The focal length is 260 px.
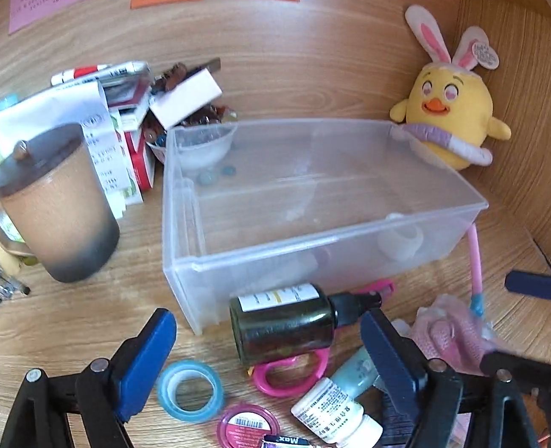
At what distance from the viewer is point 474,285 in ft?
0.559

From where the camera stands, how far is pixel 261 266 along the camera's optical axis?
128 mm

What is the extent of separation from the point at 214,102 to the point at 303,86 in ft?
0.424

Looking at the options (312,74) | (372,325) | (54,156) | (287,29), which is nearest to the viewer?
(372,325)

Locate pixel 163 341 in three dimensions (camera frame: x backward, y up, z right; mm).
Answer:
(-87, -45, -44)

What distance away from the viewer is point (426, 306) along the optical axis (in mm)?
186

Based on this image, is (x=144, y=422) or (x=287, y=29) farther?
(x=287, y=29)

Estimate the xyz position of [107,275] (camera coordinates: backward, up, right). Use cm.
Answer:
(-18.7, -4.2, -14.4)

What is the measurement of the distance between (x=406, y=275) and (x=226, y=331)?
0.524ft

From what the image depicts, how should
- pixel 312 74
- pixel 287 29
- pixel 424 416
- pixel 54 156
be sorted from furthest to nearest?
pixel 312 74 > pixel 287 29 > pixel 54 156 > pixel 424 416

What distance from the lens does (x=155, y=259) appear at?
205 mm

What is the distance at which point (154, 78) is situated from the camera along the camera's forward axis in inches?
10.28

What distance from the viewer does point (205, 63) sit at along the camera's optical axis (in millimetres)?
239

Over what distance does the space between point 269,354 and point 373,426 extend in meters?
0.074

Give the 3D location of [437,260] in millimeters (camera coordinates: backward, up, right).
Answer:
(-222, -33, 163)

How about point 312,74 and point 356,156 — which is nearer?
point 356,156

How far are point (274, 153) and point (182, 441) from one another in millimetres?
264

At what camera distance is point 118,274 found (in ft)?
0.622

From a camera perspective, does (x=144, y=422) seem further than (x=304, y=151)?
No

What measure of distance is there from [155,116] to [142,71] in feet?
0.224

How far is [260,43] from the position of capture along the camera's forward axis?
0.915 feet

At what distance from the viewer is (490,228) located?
271 millimetres

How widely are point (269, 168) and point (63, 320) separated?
0.253 m
